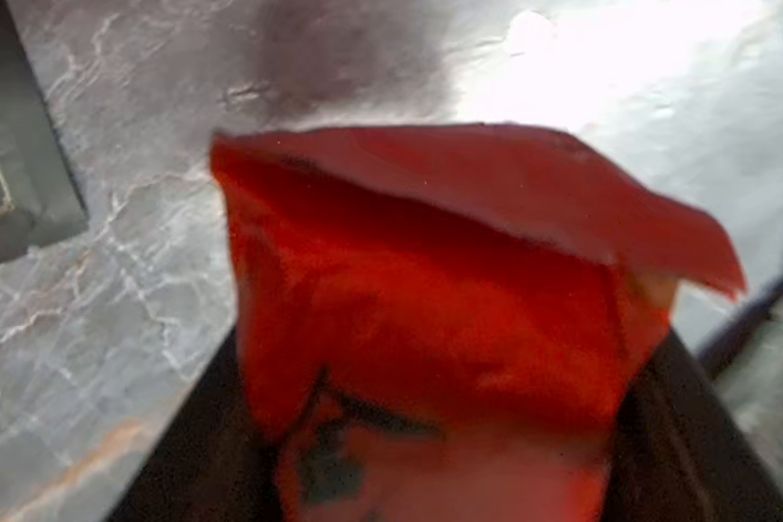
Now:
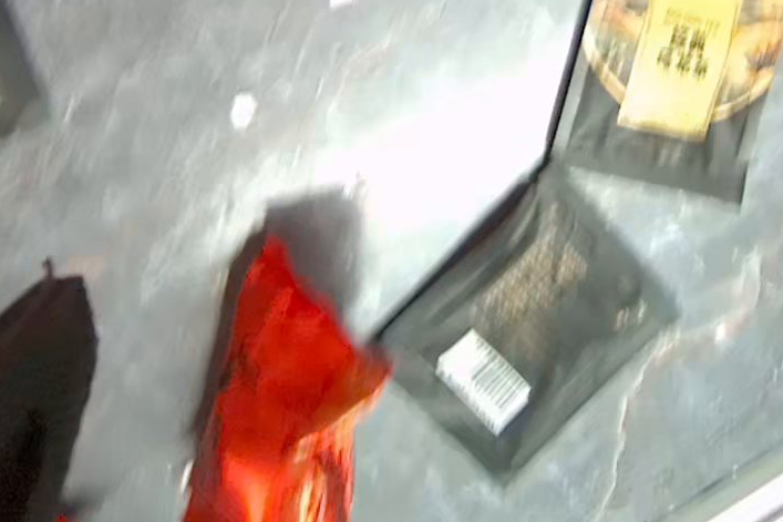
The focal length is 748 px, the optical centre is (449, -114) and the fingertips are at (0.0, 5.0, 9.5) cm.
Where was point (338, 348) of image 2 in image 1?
out of view
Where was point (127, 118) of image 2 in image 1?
[199, 223]
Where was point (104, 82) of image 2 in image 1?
[166, 171]
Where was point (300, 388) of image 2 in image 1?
out of view
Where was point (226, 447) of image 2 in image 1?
out of view
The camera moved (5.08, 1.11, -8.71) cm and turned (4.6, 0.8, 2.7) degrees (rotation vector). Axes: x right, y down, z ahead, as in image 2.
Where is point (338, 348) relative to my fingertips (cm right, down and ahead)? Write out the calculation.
Same point in image 1: out of view, so can't triangulate
Estimated depth: about 21.8 cm
Right of the camera: about -3.2 cm
Down from the camera: about 12.6 cm
From the fingertips = (right, down, depth) - fingertips = (-3.2, 12.6, 21.8) - (0.0, 5.0, 9.5) = (-3.2, 7.6, 12.3) cm
Between the fingers? no
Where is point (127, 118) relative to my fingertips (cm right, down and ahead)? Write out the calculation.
Same point in image 1: (199, 223)
Lens distortion: small
Corrected for the turn = (199, 223) rotated by (-4.6, -0.8, -2.7) degrees = (195, 312)
Parallax in y = 312 - 118 = 194 px
Pixels from centre = 312 - (-114) = 426 px
Depth = (focal length * move down - pixels from centre * move ahead) / parallax = (748 * 1.11 - 426 * (-8.71)) / 194 = (830.28 - (-3710.46)) / 194 = 4540.74 / 194 = 23.4 cm
Right of the camera: about -10.1 cm
Down from the camera: about 6.8 cm
From the fingertips = (right, down, depth) - fingertips = (-10.1, 6.8, 23.4) - (0.0, 5.0, 9.5) = (-10.1, 1.8, 13.9) cm
Between the fingers? no
